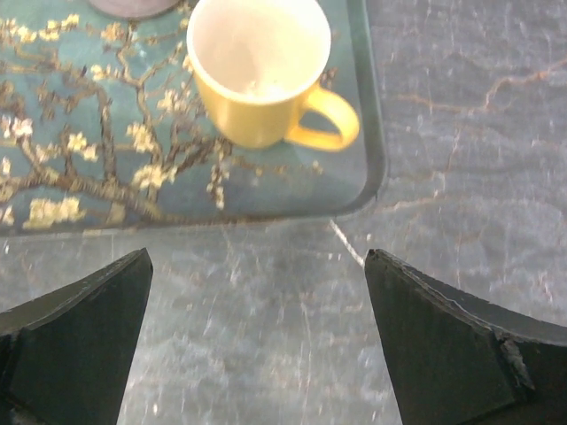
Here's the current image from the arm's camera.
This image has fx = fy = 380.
**Question:** In this image, which is closer: pixel (493, 153) or pixel (236, 343)?
**Answer:** pixel (236, 343)

**Question:** What is the distance between pixel (184, 272) and pixel (293, 162), measured point to point, in centimeters?
**Answer:** 12cm

**Question:** What's the camera depth reading for pixel (293, 162), in centimeters?
**Answer:** 31cm

**Question:** Report the depth value at pixel (184, 272). Use centimeters.
**Answer:** 29cm

